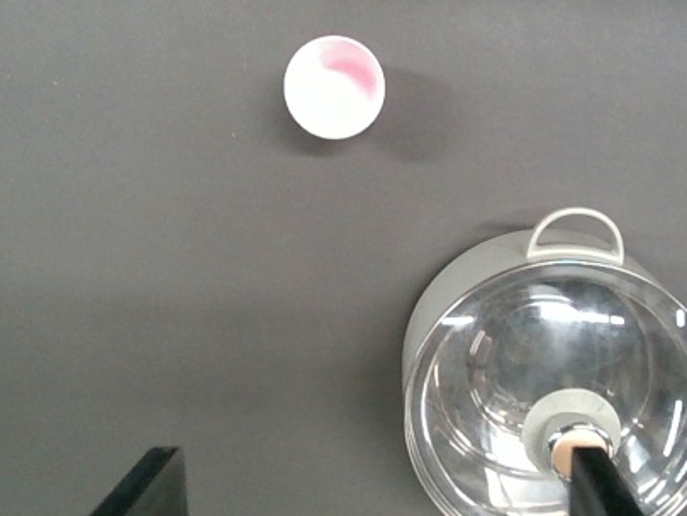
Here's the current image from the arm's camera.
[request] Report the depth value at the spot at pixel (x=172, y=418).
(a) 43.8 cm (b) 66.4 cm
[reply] b
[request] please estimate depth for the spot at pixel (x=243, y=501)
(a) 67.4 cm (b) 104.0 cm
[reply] a
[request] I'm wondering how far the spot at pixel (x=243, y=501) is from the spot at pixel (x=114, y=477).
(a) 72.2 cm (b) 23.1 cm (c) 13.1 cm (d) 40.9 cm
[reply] c
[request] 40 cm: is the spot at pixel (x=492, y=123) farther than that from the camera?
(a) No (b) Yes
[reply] b
